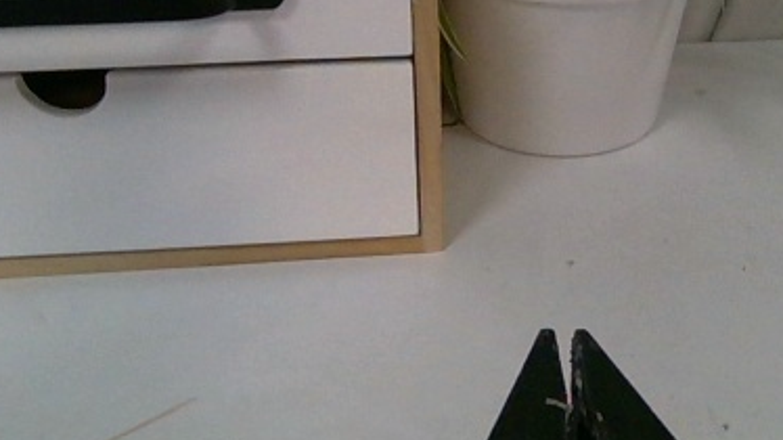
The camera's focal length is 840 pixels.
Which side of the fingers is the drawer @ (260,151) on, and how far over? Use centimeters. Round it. 11 cm left
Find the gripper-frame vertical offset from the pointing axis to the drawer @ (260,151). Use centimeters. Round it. 13 cm down
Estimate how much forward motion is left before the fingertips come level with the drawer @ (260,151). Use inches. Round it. approximately 11 in
